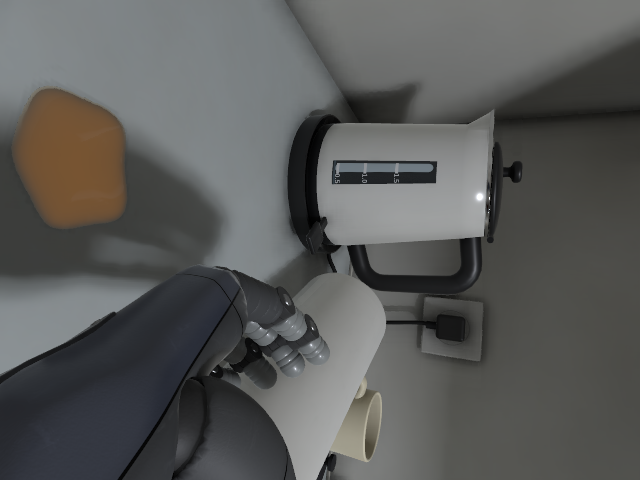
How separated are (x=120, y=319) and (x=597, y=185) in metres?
0.621

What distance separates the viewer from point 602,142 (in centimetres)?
53.2

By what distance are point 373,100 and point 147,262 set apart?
17.64 inches

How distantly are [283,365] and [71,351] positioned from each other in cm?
13.5

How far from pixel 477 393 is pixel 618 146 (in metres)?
0.399

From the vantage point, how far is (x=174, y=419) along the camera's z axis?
80 millimetres

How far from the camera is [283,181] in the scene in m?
0.420

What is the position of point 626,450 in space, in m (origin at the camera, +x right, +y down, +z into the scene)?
(0.374, 0.257, 0.458)

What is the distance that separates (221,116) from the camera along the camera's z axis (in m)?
0.318

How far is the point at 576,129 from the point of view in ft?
1.800

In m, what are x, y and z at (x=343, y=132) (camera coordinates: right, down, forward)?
(0.027, -0.124, 0.434)

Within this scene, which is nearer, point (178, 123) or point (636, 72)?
point (178, 123)

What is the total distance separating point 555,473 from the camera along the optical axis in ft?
1.576

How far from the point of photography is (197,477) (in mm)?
84

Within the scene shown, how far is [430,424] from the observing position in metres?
0.547

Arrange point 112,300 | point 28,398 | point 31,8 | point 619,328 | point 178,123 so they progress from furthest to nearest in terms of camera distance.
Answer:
point 619,328, point 178,123, point 112,300, point 31,8, point 28,398

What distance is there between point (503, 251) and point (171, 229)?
473mm

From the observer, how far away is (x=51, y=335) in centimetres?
20.1

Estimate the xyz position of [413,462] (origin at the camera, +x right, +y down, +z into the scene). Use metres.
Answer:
(0.136, 0.324, 0.546)

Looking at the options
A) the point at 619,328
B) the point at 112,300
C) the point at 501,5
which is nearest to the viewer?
the point at 112,300

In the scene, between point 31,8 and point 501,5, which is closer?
point 31,8

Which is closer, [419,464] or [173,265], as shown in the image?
[173,265]

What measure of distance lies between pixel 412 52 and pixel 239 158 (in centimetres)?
27.3
